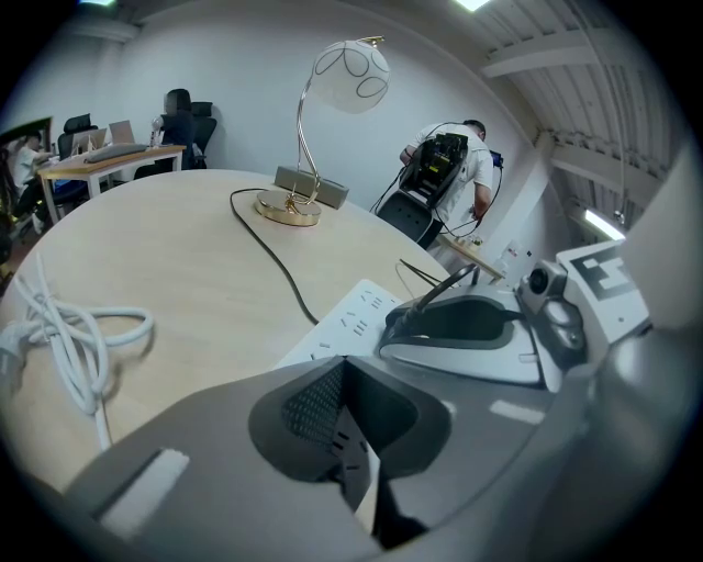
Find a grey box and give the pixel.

<307, 186>

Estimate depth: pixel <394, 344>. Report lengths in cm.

10.8

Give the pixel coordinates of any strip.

<353, 312>

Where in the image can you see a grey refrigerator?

no grey refrigerator in view

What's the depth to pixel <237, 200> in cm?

30.5

